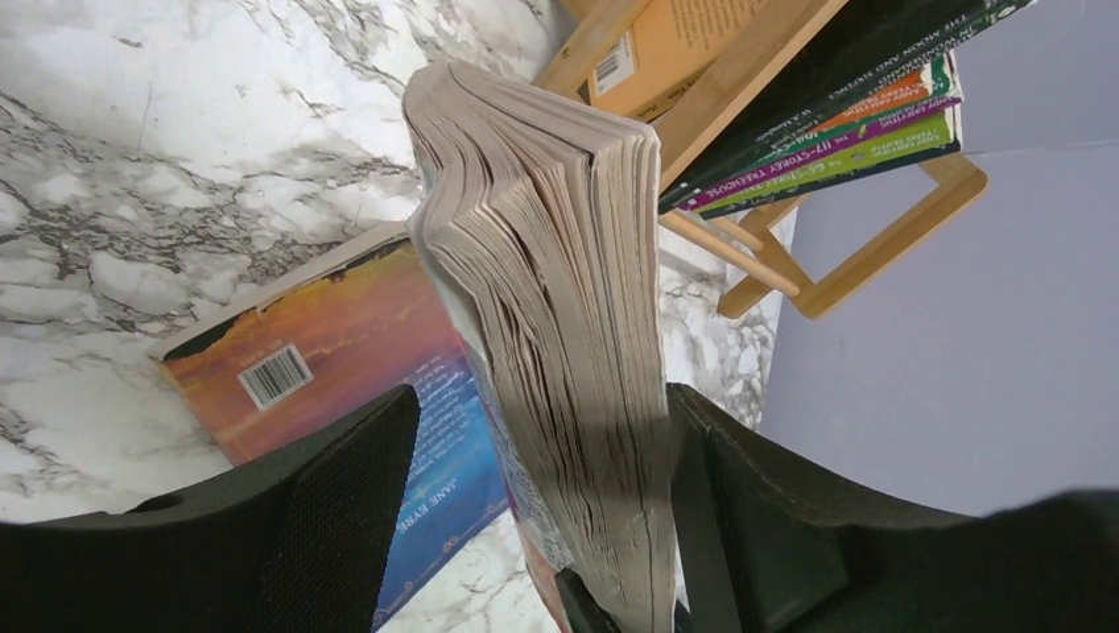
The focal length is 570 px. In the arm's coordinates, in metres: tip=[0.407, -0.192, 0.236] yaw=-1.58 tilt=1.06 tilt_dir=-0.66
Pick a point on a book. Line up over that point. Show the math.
Book: at (339, 332)
Going straight down, the gripper lands at: (537, 394)
Offset right in the image ≈ 0.042 m (measured in the arm's xy plane; from this camera angle, the point appears left of the landing spot)
Offset up in the image ≈ -0.005 m (measured in the arm's xy plane; from this camera angle, the point appears above the landing spot)
Image right, in the arm's axes = (cos(yaw), sin(yaw)) = (cos(-1.58), sin(-1.58)) = (-0.009, -1.000)
Image up, in the arm's axes = (-sin(yaw), cos(yaw)) = (1.000, -0.009)
Move = offset right × image right + offset up × image up = 0.042 × (-0.009, -1.000) + (-0.005) × (1.000, -0.009) = (-0.005, -0.042) m
New position = tip + move = (0.407, -0.192) + (-0.005, -0.042) = (0.402, -0.234) m
Length of the move = √((-0.005)² + (-0.042)²) = 0.042 m
Already lined up (within 0.02 m)? 0.042 ≥ 0.02, so no
